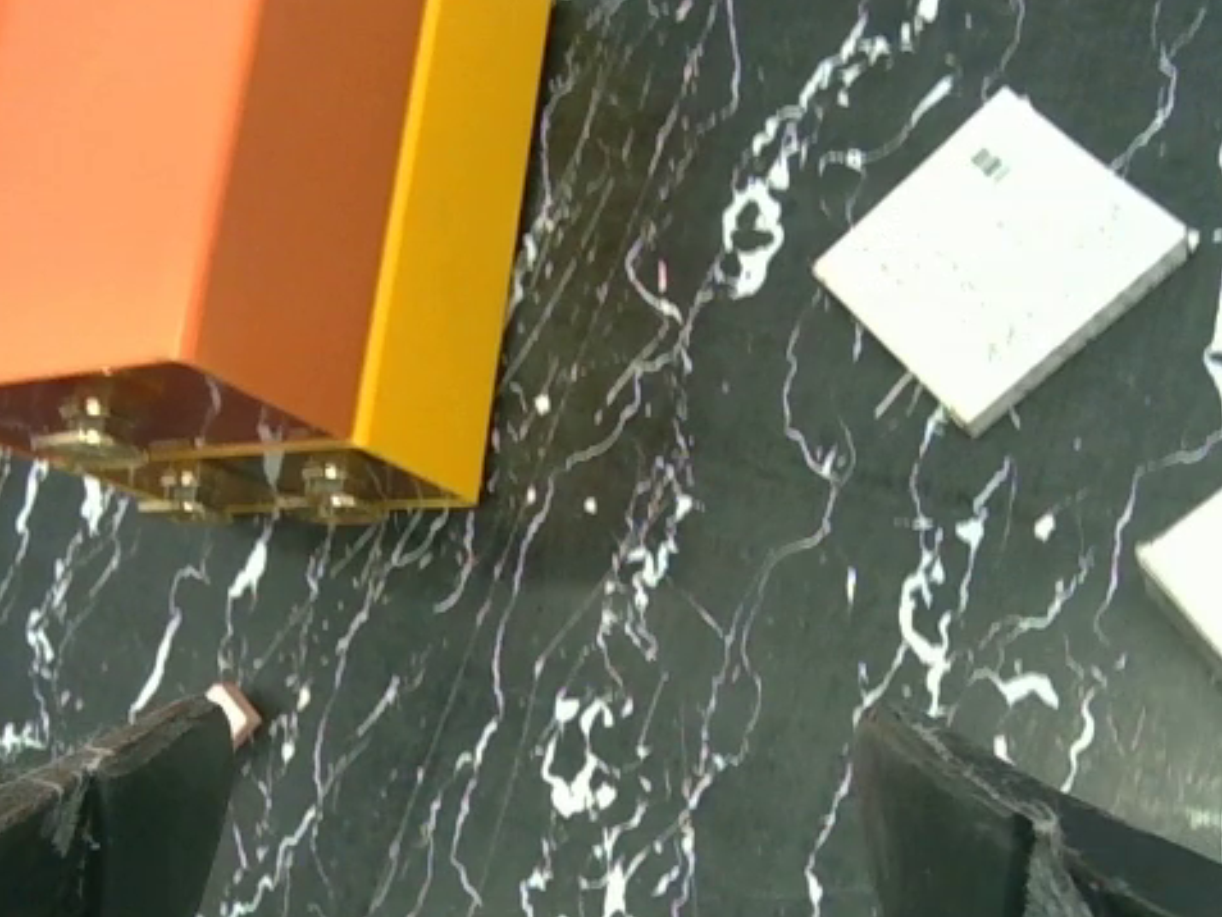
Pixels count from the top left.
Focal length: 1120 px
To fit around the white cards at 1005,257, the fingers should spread 0.079 metres.
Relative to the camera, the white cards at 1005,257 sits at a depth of 0.331 metres.
